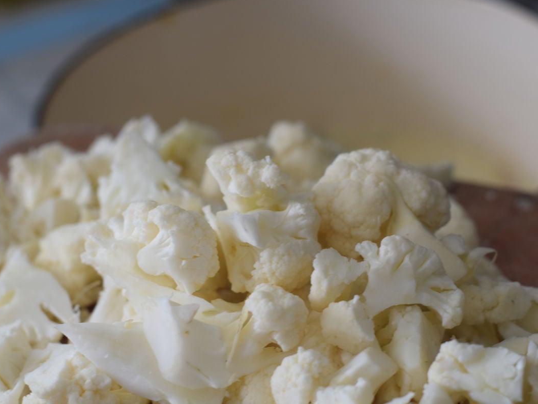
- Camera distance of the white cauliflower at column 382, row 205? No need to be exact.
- 11 inches
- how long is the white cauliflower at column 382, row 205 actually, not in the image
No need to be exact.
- 2 inches
